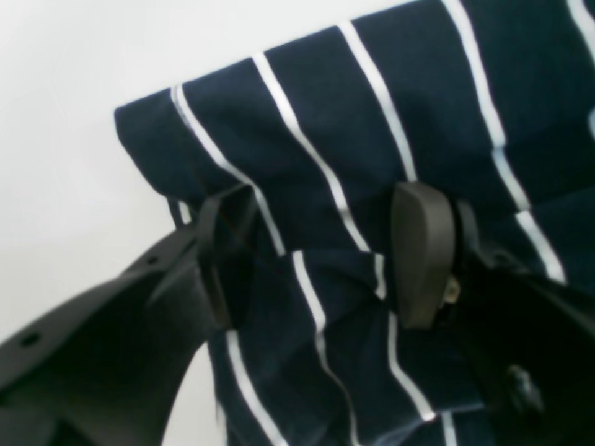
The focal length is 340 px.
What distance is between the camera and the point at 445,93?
0.107 metres

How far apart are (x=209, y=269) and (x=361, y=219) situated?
50 mm

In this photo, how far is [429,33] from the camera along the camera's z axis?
0.105 metres

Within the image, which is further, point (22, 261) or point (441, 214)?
point (22, 261)

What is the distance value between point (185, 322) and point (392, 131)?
8.5 centimetres

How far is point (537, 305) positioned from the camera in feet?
0.201

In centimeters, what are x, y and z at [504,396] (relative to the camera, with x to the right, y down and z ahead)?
(4.7, 3.9, 7.1)

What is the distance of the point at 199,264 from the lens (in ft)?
0.284

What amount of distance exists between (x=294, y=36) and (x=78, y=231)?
11.6 centimetres

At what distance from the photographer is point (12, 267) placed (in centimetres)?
16.1

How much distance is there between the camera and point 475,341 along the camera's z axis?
80 millimetres

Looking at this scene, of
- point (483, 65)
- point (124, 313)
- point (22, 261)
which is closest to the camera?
point (124, 313)

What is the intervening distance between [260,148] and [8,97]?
0.109 meters

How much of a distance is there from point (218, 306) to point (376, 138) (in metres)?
0.072

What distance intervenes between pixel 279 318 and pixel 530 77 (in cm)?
11.5

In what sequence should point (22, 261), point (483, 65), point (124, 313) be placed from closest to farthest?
point (124, 313), point (483, 65), point (22, 261)

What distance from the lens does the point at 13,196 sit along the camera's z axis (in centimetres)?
15.2

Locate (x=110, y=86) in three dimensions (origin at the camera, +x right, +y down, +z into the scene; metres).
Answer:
(-0.068, -0.050, 0.132)

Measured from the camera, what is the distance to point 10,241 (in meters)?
0.158

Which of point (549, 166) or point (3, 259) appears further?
point (3, 259)

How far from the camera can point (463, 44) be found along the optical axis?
10.4 centimetres

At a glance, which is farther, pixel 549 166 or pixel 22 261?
pixel 22 261

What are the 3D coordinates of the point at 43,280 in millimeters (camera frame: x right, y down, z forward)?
(-110, 25, 158)
